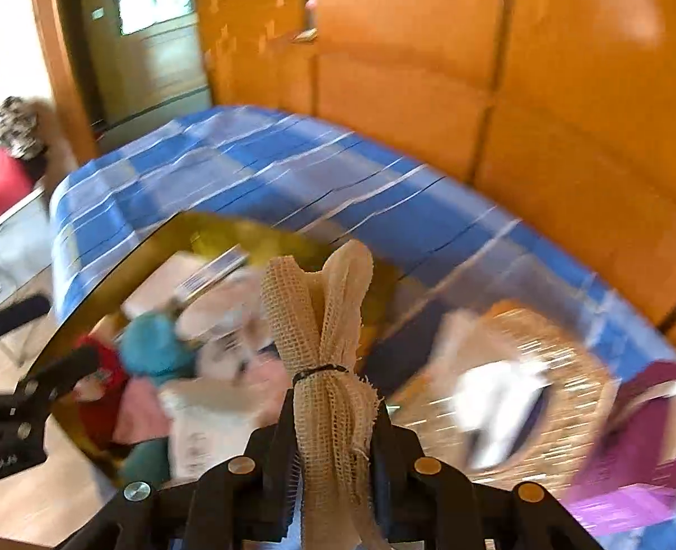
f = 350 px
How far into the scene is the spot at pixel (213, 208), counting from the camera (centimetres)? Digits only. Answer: 46.7
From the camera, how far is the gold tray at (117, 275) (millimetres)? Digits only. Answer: 319
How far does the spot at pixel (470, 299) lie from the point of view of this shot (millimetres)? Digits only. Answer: 341
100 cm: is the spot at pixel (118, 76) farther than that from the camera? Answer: yes
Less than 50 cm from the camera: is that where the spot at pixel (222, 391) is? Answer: yes
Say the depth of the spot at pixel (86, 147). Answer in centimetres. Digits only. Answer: 129.3
